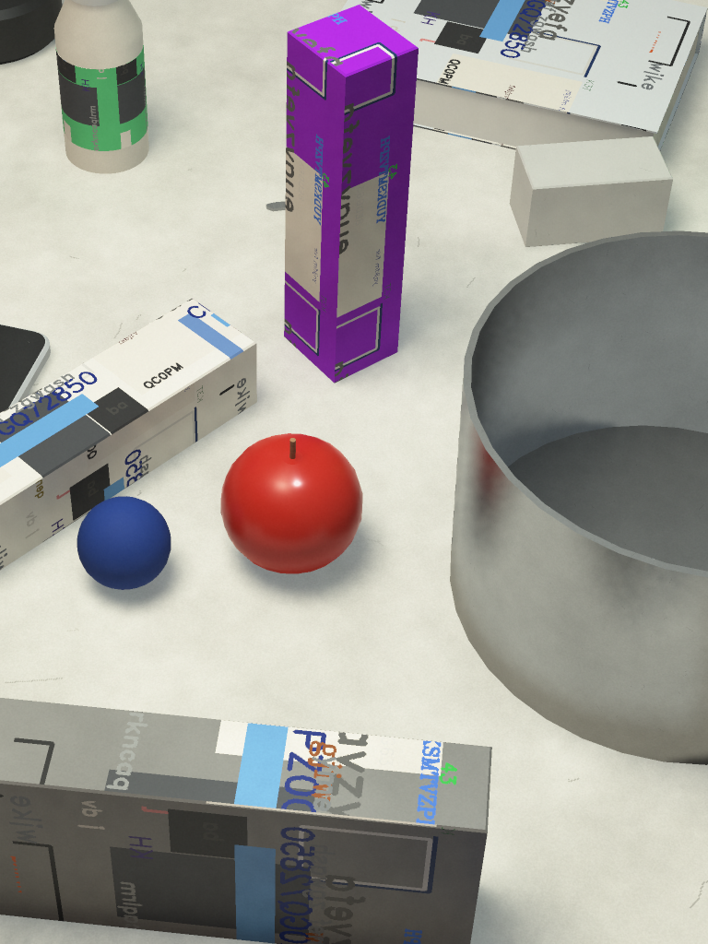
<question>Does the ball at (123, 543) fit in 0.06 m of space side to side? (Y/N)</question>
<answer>Y.</answer>
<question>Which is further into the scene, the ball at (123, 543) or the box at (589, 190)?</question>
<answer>The box.</answer>
